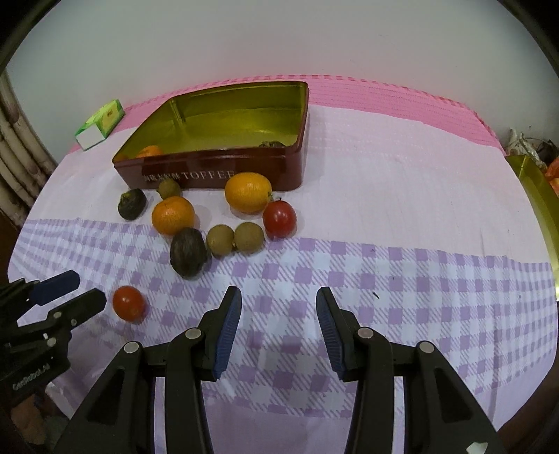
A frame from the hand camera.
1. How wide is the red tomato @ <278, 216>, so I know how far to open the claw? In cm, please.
2.6 cm
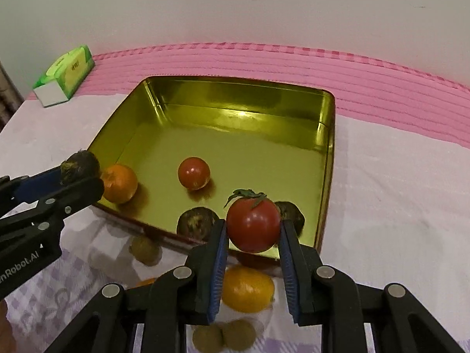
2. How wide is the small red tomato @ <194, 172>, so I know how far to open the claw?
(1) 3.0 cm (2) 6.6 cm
1
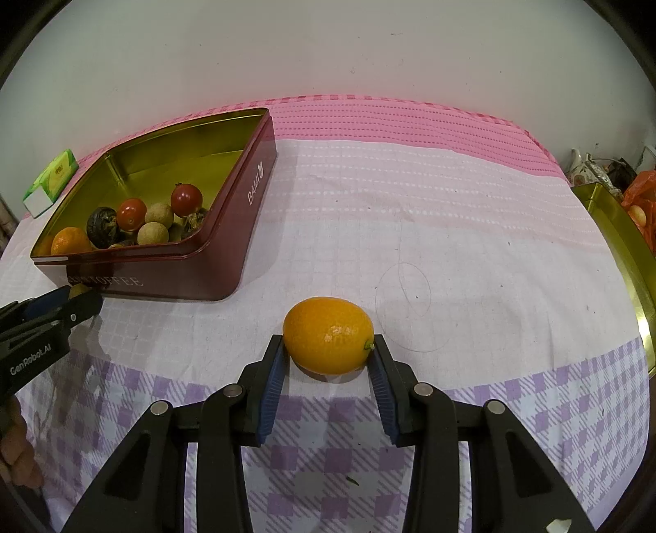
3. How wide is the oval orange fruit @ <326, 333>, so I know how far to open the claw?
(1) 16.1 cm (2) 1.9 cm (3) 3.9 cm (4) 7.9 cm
3
